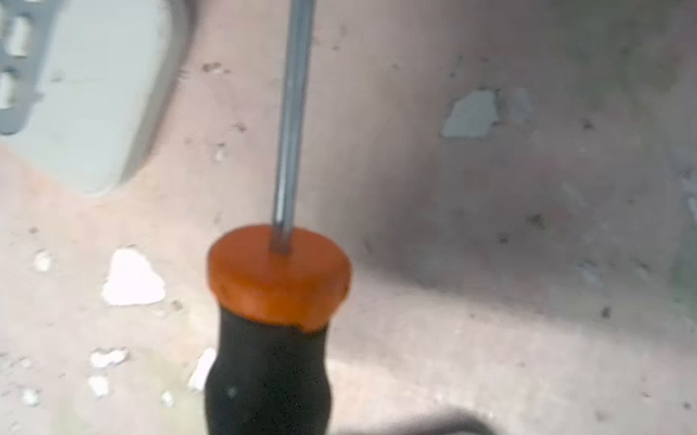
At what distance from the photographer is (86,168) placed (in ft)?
0.409

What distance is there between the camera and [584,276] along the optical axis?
0.418 ft

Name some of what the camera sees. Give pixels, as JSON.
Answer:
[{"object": "orange-and-black screwdriver", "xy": [266, 387]}]

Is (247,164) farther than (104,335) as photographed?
No

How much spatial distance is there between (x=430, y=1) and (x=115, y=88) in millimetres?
73

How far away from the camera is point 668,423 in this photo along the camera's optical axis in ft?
0.436

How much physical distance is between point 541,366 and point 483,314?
16 millimetres

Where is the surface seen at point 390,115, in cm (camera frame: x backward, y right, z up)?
(-12.4, 0.9, 2.2)

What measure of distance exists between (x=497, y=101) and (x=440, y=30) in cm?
1.9

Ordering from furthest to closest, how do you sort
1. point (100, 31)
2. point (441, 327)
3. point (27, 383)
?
point (27, 383)
point (441, 327)
point (100, 31)

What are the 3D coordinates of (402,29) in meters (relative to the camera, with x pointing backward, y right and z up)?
(-0.119, 0.011, 0.038)

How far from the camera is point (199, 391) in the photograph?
154 millimetres

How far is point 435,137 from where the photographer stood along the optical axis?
124 mm

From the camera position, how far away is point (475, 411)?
0.460 ft

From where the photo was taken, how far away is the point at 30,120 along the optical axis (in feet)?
0.403

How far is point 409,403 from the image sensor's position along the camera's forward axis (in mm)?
143

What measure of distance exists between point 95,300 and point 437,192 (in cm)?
10.3

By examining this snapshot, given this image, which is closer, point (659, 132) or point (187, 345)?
point (659, 132)
